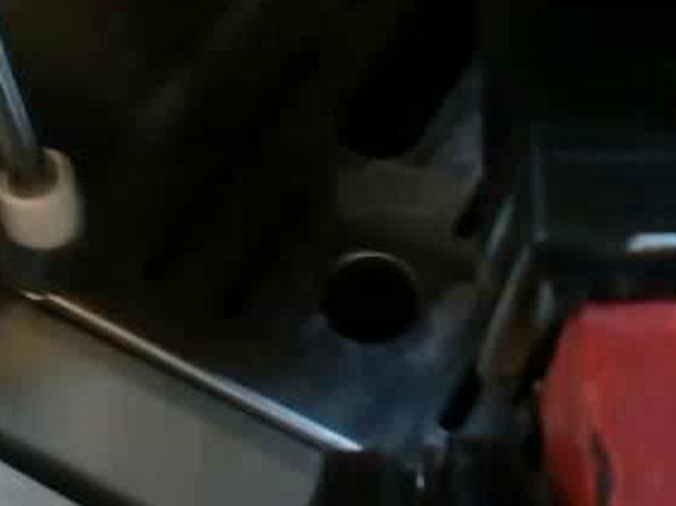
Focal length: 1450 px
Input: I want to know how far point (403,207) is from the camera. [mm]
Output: 281 mm
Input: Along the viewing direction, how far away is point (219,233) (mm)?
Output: 276 mm
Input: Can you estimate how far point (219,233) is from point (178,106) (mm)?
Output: 30 mm
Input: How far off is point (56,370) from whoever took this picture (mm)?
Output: 265 mm
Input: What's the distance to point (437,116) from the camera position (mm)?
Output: 292 mm
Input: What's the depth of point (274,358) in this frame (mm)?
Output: 265 mm
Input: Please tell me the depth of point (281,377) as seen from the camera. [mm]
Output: 263 mm
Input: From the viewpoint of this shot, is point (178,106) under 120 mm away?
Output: Nope
